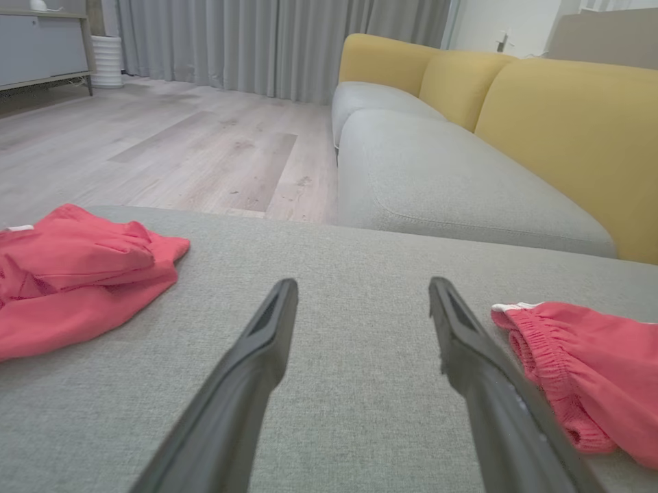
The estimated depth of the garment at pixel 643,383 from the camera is 19.9 centimetres.
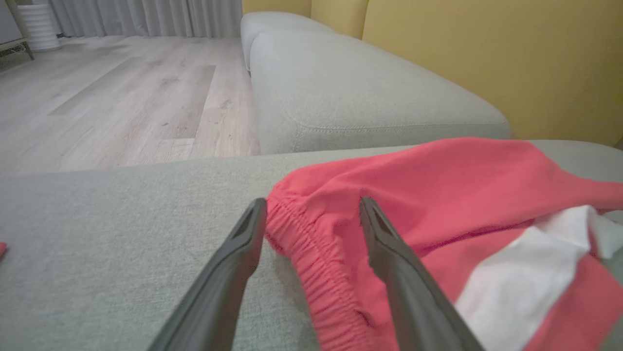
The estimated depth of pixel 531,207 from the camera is 13.5 centimetres.
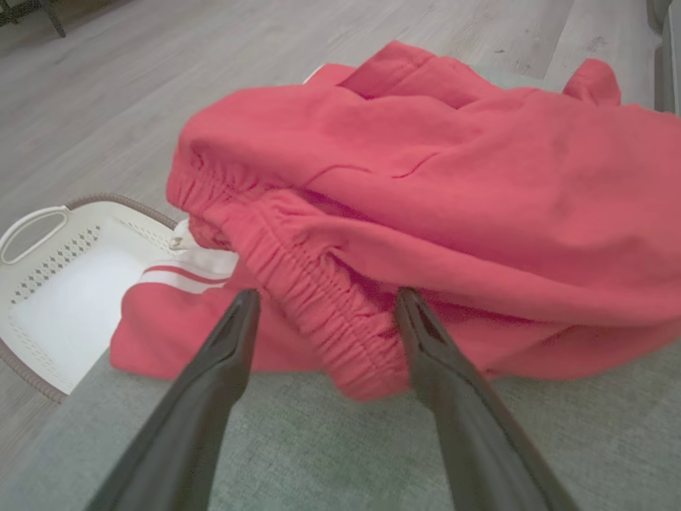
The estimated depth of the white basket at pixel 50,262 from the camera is 51.0 centimetres.
